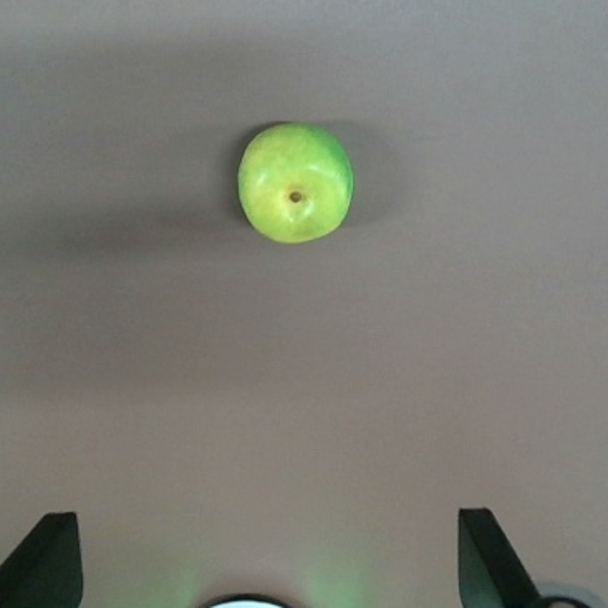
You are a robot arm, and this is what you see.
From the wrist cam's viewpoint, getting the tool on the round green apple means going up.
